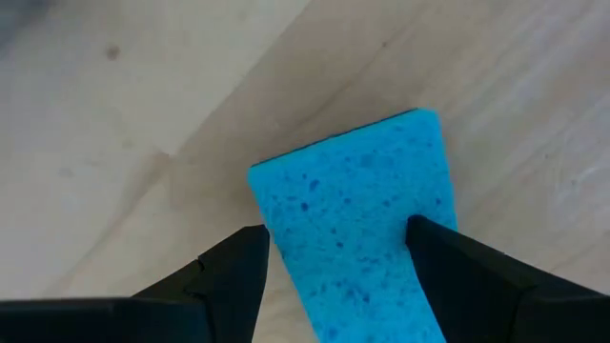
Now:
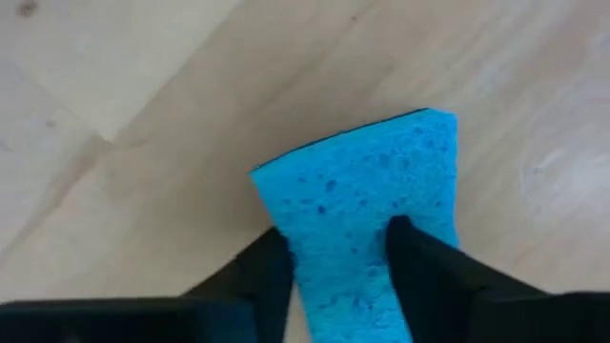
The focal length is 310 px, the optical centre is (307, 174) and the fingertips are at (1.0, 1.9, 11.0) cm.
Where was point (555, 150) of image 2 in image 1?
[594, 160]
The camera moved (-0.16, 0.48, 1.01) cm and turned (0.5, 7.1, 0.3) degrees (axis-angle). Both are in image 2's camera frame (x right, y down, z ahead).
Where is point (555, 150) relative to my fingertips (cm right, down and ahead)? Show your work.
Match in image 1: (594, 160)
Lens distortion: small
Without the rotation = (594, 160) rotated by (-0.5, -7.1, -0.3) degrees = (530, 163)
Shift in x = 530 − 555 = -25 px
Pixels from centre = 530 − 307 = 223 px
Depth = (focal length × move right − pixels from centre × move ahead) ÷ shift = (310 × (-0.16) − 223 × 1.01) ÷ (-25) = (-49.6 − 225.23) ÷ (-25) = -274.83 ÷ (-25) = 11.0 cm
Right of the camera = (x − centre x) × depth ÷ focal length = (555 − 307) × 11.0 ÷ 310 = 8.8 cm
Down from the camera = (y − centre y) × depth ÷ focal length = (150 − 174) × 11.0 ÷ 310 = -0.9 cm
Offset = (right, down, depth) − fingertips = (8.8, -0.9, 11.0) − (1.0, 1.9, 11.0) = (7.8, -2.8, 0.0) cm
Between the fingers? no
